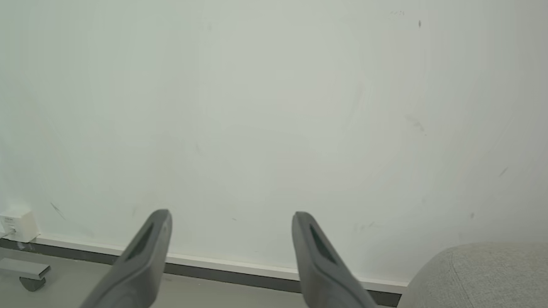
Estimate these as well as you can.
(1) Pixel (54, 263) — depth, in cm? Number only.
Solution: 81.8
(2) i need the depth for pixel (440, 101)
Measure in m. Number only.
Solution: 0.564
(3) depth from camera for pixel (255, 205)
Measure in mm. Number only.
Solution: 683
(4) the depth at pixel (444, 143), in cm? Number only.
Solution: 58.2
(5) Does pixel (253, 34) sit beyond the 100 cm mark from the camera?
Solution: Nope
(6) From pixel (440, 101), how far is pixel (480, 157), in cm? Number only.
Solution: 12.6
